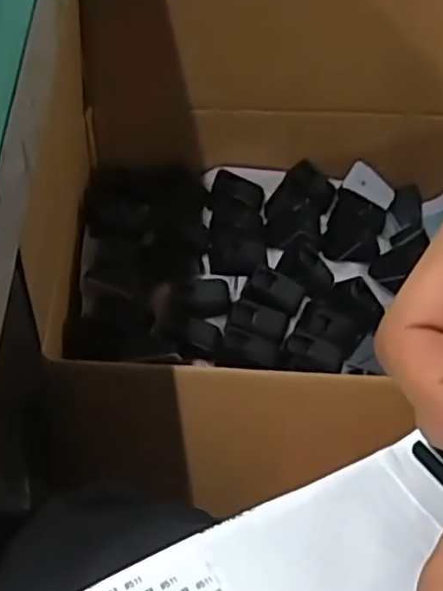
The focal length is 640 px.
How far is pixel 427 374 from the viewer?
149 millimetres

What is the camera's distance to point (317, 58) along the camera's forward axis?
0.77 m

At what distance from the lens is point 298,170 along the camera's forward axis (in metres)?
0.86

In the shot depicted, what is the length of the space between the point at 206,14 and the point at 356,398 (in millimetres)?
430

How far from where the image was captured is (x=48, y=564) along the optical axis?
0.792 feet

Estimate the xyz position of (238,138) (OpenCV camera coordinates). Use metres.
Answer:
(0.018, -0.193, 0.863)

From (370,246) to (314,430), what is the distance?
0.29 m

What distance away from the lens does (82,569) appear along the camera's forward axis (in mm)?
234

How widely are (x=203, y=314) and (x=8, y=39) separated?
420mm

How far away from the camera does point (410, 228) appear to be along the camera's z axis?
89.3 centimetres

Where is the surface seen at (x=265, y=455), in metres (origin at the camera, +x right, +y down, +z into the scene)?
(0.042, 0.153, 0.602)

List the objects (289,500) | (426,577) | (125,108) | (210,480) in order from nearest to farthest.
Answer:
(426,577) < (289,500) < (210,480) < (125,108)

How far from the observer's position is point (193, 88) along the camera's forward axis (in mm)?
809

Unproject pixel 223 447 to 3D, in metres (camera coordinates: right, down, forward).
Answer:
(0.003, 0.147, 0.605)

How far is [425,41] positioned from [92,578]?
691mm

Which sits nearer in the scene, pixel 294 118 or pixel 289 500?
pixel 289 500

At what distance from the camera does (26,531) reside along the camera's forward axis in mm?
267

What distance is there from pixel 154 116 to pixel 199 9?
0.468ft

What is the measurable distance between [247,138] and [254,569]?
0.69 m

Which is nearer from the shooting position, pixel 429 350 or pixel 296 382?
pixel 429 350

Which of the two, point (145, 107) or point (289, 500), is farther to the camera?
point (145, 107)

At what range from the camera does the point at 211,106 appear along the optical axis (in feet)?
2.72

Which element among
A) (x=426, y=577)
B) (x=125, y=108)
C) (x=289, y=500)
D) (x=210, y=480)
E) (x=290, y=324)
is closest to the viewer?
(x=426, y=577)
